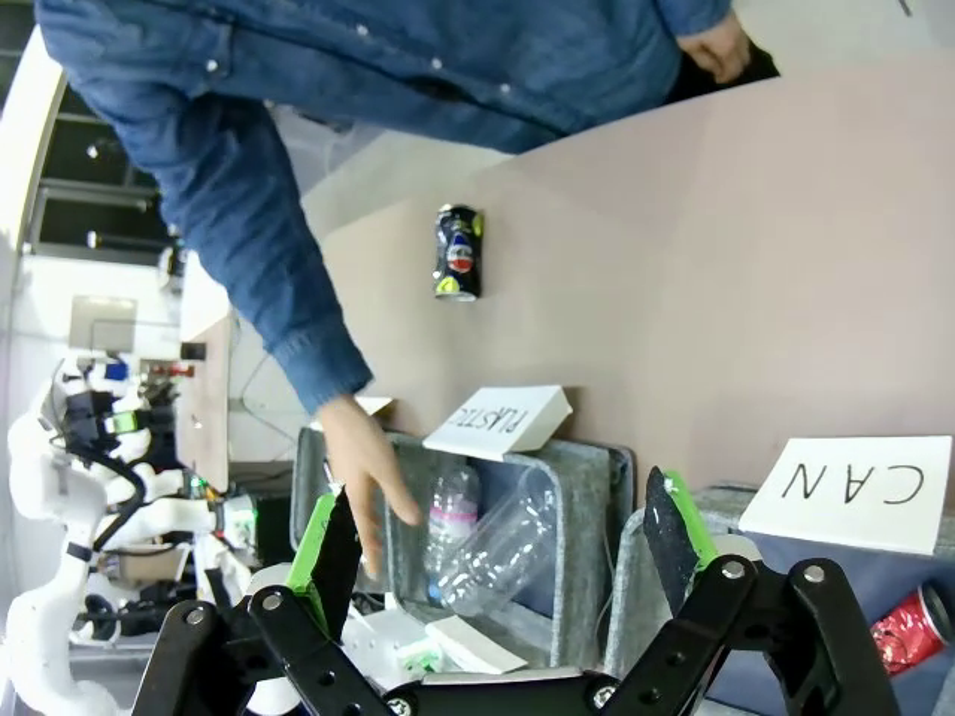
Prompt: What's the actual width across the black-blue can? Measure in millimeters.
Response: 54 mm

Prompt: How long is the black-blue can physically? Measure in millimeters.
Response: 115 mm

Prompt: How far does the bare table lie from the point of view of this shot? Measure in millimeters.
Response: 418 mm

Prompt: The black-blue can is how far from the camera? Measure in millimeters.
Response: 634 mm

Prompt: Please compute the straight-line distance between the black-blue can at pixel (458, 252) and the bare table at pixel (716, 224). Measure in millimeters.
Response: 312 mm

